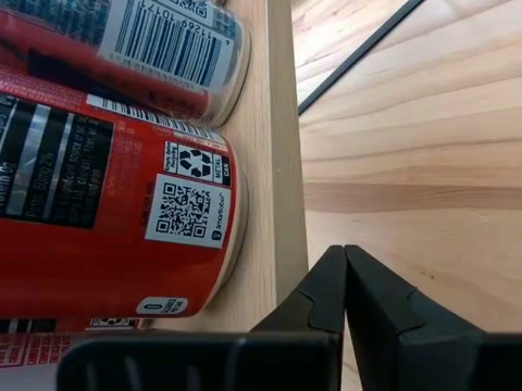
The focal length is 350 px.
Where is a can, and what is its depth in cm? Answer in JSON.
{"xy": [106, 186], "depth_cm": 8.5}
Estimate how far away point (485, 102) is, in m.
0.214
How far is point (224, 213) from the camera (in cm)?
10.2
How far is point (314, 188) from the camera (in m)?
0.344
